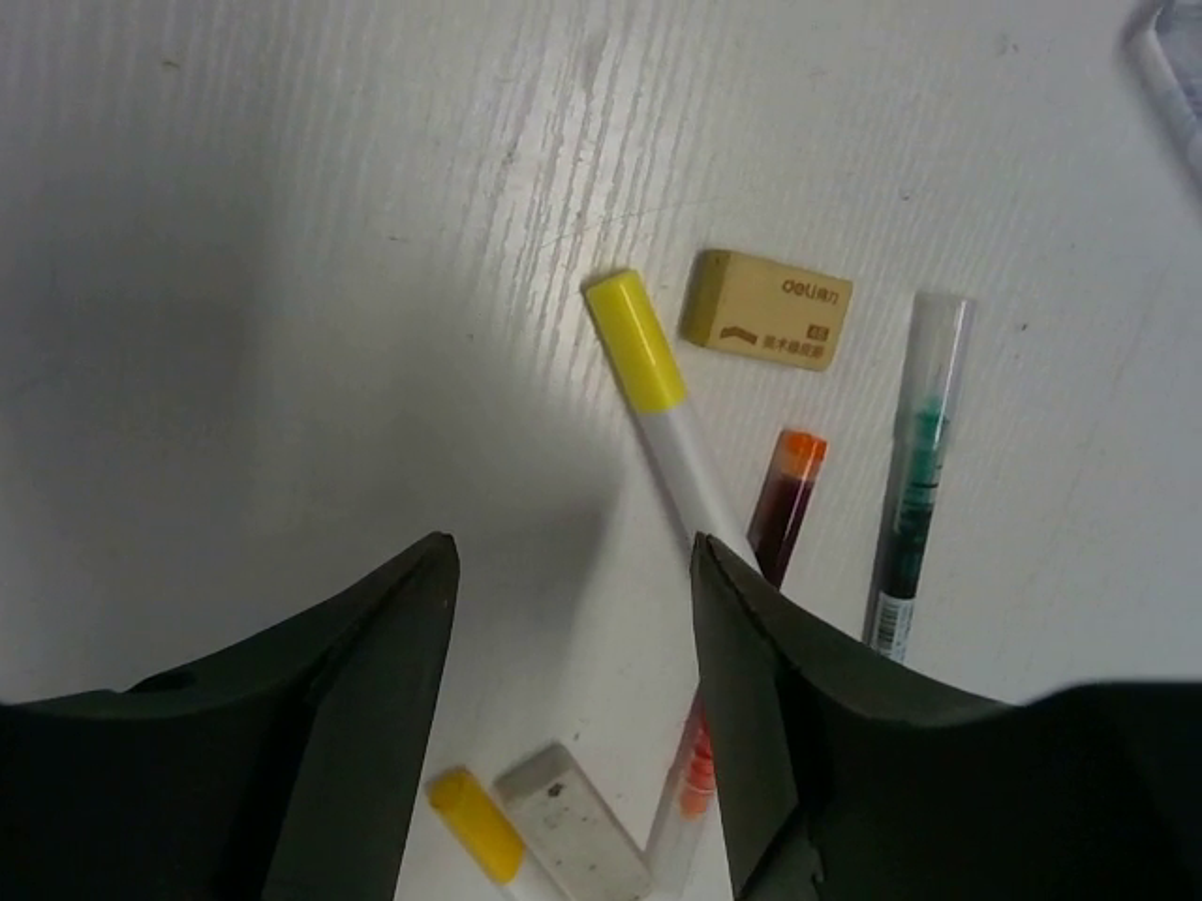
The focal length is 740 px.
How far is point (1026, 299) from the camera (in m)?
0.197
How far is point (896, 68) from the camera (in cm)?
16.8
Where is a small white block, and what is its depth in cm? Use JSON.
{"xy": [573, 808], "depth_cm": 19.7}
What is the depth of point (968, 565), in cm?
22.0
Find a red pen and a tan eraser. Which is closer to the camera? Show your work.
Red pen: pixel (785, 498), depth ≈ 18.9 cm
Tan eraser: pixel (765, 310), depth ≈ 16.5 cm
Compare the depths: 16.5 < 18.9
Closer: tan eraser
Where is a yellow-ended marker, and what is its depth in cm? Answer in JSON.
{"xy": [658, 404], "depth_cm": 16.7}
